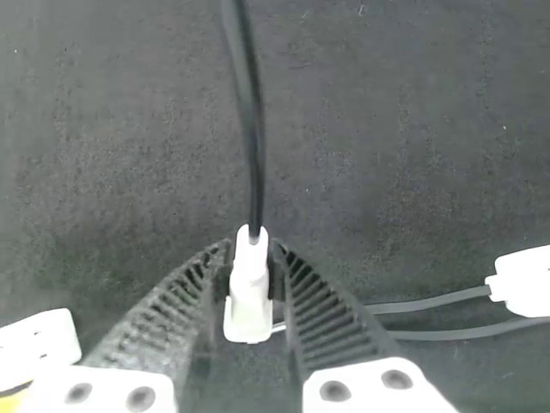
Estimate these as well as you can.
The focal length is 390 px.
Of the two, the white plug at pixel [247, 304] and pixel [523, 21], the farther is pixel [523, 21].
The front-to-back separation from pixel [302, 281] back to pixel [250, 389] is nine centimetres.
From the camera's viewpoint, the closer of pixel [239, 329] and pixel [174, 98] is pixel [239, 329].
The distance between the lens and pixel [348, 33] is twenty-two centimetres.
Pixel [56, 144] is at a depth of twenty-three centimetres.
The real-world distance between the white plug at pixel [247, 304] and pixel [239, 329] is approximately one centimetre.
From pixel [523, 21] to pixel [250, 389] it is twenty-four centimetres.
